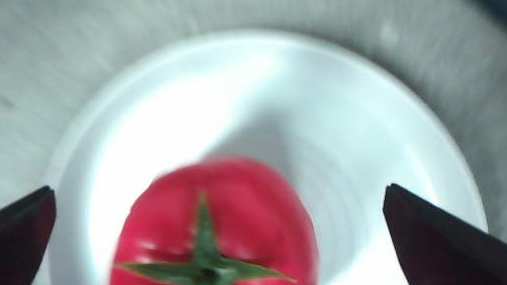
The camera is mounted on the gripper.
[request] How much farther forward along the gripper's pointing direction is the tomato at pixel (214, 247) than the fingertips?
[reply] 0.9 centimetres ahead.
[request] Where does the tomato at pixel (214, 247) lie vertically with respect to the gripper's line of approach, according to the wrist camera?
[reply] You need 2.4 centimetres down.
